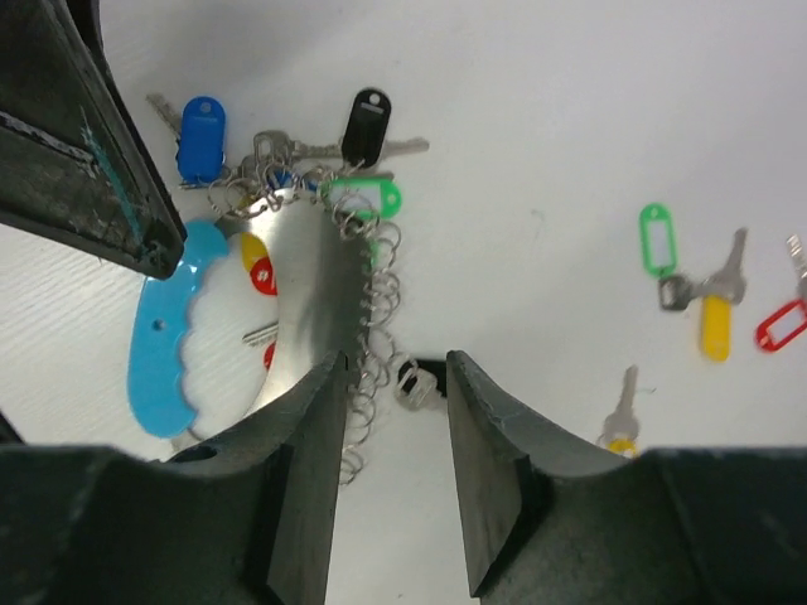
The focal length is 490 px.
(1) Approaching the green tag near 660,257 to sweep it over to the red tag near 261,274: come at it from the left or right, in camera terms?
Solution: right
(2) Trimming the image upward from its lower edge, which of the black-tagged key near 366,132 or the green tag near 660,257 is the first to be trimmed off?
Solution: the green tag
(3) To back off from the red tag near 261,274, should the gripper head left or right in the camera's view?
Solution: right
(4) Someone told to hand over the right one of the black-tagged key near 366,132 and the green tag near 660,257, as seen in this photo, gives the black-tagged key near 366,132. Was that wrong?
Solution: yes
